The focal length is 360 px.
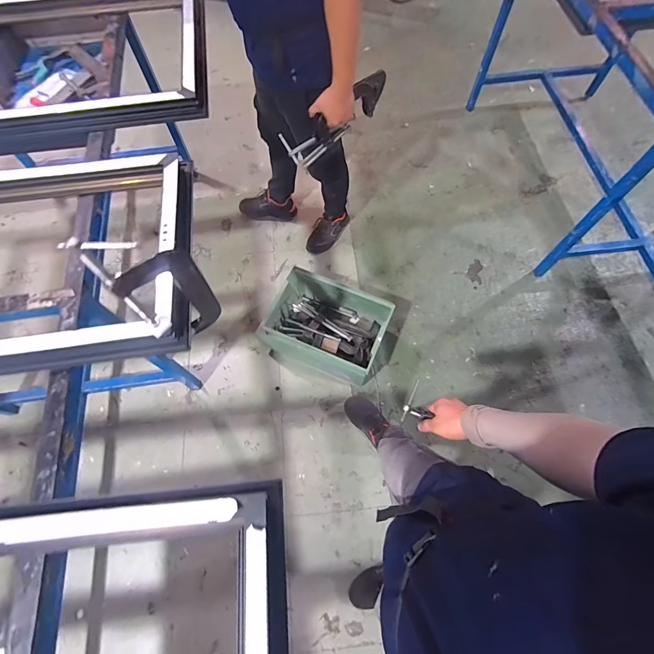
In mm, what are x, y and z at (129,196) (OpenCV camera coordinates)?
(-1008, -665, 1818)

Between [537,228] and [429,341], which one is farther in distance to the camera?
[537,228]

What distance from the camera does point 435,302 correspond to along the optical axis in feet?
5.497

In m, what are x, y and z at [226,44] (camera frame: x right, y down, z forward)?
(-0.589, -1.661, 2.097)

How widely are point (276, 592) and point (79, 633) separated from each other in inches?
45.38

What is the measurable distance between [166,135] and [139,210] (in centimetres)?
47.9

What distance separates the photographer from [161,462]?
140.1cm

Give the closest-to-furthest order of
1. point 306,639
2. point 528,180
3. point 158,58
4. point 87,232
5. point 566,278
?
point 87,232 < point 306,639 < point 158,58 < point 566,278 < point 528,180

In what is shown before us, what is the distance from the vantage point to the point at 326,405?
1.490 m

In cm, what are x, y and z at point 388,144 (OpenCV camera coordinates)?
(35.2, -104.4, 203.6)

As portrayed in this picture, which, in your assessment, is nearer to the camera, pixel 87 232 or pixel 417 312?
pixel 87 232

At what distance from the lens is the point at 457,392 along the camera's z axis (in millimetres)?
1499

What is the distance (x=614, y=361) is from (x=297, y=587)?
1.559 meters

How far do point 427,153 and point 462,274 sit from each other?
0.824m

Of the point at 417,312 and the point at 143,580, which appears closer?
the point at 143,580

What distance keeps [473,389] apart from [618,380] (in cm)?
60.1

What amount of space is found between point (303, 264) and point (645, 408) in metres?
1.571

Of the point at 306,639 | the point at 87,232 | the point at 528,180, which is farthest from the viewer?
the point at 528,180

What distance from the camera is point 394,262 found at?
5.747 ft

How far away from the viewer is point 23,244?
174.2cm

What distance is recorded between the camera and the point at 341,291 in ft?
4.851

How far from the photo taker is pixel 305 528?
131.9 centimetres

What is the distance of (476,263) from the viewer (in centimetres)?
174.5
